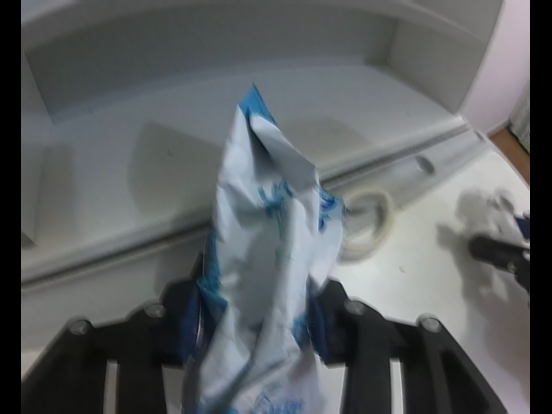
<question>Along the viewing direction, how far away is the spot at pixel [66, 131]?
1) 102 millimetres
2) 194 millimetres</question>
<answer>2) 194 millimetres</answer>
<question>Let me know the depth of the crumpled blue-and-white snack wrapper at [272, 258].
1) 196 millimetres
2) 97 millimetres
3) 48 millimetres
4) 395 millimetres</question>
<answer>2) 97 millimetres</answer>
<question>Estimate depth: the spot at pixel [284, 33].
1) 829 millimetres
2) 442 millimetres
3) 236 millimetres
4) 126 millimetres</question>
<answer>3) 236 millimetres</answer>
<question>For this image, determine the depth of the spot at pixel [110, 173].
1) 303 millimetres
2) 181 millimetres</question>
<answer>2) 181 millimetres</answer>
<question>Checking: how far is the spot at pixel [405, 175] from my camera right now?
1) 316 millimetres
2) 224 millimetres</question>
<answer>2) 224 millimetres</answer>
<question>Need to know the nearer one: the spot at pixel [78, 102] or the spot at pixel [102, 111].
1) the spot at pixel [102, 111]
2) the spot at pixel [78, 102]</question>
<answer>2) the spot at pixel [78, 102]</answer>
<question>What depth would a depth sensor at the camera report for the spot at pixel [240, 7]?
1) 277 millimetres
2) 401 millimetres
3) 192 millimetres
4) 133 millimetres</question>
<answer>3) 192 millimetres</answer>
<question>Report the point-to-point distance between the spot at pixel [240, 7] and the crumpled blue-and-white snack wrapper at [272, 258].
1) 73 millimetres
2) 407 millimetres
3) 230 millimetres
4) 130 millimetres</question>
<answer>3) 230 millimetres</answer>
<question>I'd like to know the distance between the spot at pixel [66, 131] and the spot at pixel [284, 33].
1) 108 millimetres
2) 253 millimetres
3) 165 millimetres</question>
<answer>2) 253 millimetres</answer>
